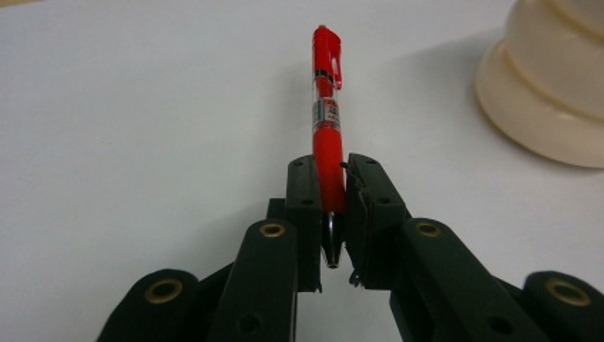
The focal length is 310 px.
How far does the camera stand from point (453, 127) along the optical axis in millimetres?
190

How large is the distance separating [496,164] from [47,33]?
0.326m

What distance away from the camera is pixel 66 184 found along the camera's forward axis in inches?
6.35

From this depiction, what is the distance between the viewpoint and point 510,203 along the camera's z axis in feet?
0.528

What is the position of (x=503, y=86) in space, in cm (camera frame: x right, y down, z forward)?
(11.1, -4.7, 17.0)

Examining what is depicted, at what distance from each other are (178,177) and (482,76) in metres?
0.188

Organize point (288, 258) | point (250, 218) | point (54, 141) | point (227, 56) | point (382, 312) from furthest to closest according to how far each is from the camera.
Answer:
point (227, 56)
point (54, 141)
point (250, 218)
point (382, 312)
point (288, 258)

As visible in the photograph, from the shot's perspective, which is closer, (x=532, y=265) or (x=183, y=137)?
(x=532, y=265)

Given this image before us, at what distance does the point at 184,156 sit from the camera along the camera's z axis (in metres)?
0.173

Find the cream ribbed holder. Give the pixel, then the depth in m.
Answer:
(549, 86), 0.147 m

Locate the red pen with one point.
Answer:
[328, 120]

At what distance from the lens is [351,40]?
0.786ft

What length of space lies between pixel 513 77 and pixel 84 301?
0.232 meters

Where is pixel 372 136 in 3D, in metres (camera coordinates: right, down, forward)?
(0.042, -0.021, 0.185)

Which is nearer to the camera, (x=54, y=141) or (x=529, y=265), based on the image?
(x=529, y=265)

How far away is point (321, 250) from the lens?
0.089m

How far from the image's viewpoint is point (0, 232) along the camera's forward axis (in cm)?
14.6

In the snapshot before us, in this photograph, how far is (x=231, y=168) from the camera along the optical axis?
0.555ft

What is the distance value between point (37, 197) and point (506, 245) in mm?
235
